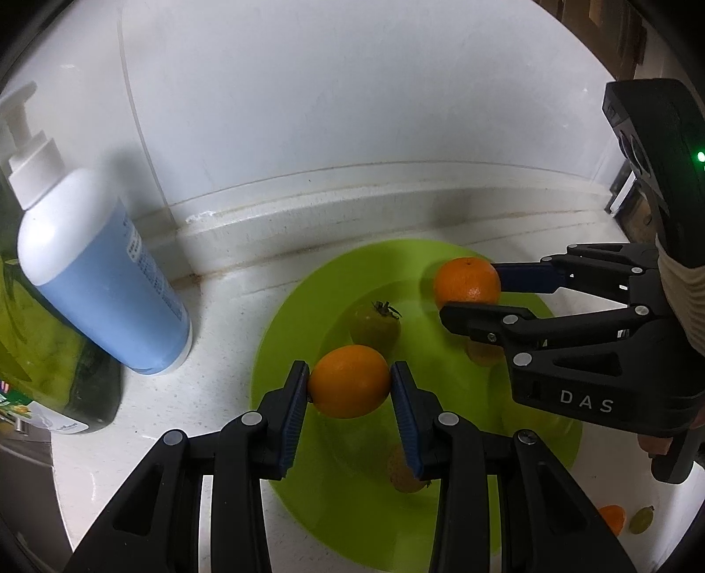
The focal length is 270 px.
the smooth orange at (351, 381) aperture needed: 4 centimeters
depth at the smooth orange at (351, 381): 11 centimeters
